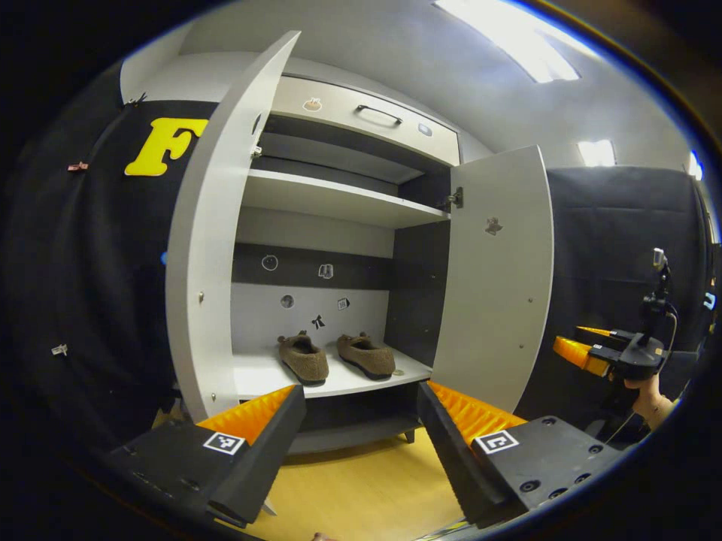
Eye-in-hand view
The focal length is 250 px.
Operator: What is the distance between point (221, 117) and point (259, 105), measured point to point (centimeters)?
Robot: It comes to 15.5 cm.
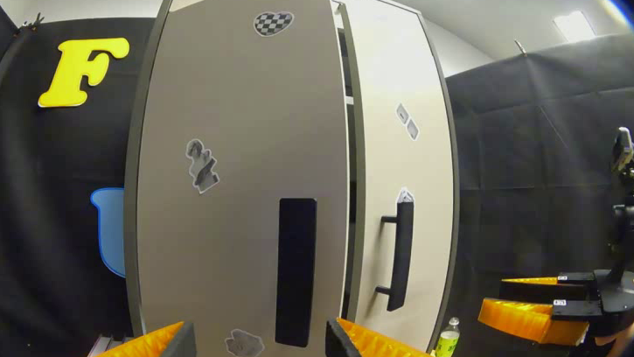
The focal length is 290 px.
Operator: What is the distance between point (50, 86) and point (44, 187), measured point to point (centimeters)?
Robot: It comes to 42.0 cm.
